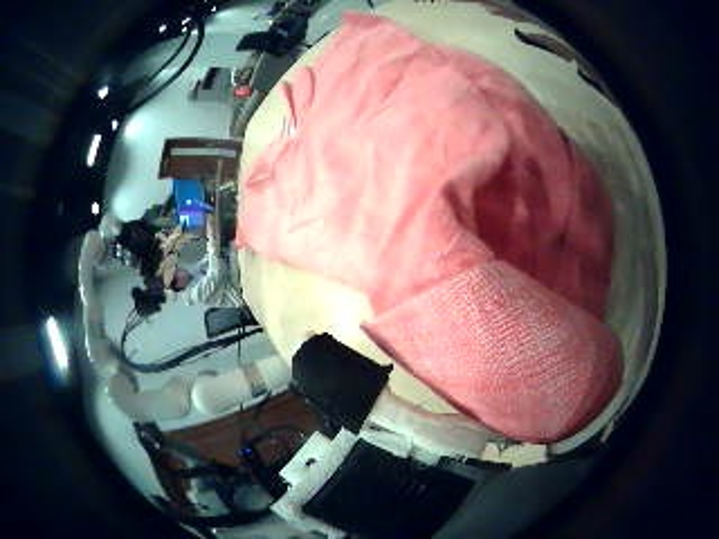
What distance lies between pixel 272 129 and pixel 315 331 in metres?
0.446

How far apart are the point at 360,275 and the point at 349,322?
0.063 meters

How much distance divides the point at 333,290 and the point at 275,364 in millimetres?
368

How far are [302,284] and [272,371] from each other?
319mm

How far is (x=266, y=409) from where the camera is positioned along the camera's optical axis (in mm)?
1121

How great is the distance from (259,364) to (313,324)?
0.296 meters

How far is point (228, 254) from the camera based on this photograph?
4.170ft

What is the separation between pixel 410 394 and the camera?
0.143 metres

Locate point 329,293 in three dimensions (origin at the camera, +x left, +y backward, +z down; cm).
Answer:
(3.2, -21.3, 3.6)

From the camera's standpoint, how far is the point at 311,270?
0.236m

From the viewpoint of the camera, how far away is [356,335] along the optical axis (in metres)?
0.188

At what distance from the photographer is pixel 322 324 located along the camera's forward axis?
23.6 centimetres

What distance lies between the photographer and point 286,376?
1.310ft

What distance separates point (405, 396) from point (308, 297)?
0.608ft

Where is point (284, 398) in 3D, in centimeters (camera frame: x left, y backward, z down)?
(68.1, -129.3, 130.0)

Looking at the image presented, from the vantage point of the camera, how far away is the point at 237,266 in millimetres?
1236

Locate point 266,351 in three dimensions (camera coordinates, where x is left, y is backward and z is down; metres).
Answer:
(1.134, -1.876, 1.114)

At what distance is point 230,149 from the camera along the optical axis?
3060 millimetres
